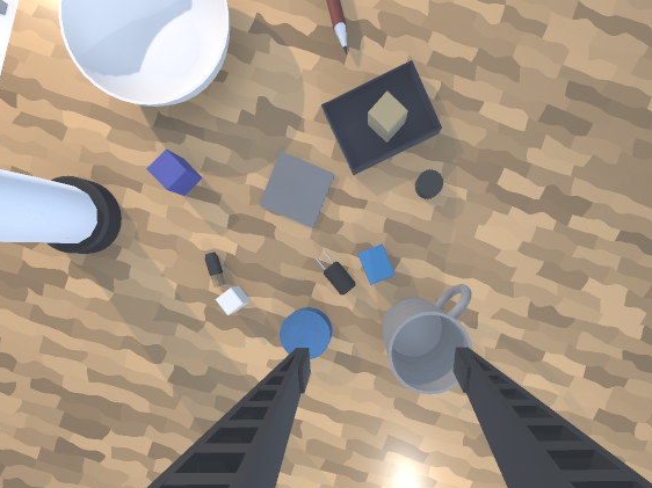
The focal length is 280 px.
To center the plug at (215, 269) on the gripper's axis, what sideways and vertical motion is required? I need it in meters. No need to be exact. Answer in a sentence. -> I'd say 0.19 meters to the left and 0.00 meters up.
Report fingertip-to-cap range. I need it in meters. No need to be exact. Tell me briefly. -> Something like 0.24 meters.
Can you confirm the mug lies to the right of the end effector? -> yes
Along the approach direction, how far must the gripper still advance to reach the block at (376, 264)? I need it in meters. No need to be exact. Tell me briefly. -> About 0.18 meters, forward only.
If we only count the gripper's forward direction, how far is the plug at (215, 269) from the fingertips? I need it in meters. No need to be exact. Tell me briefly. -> Estimated 0.19 meters.
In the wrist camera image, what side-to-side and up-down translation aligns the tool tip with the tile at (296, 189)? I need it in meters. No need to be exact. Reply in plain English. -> 0.09 meters to the left and 0.09 meters up in the gripper's own frame.
